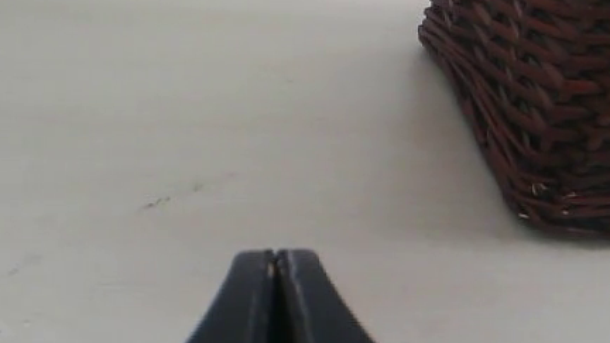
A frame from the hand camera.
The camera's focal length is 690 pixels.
### Please say whether the wicker lies to the right of the robot's hand.
A) Yes
B) No
A) Yes

### How far does the hand have to reach forward to get level with the wicker?
A) 0.239 metres
B) 0.441 metres
A) 0.239 metres

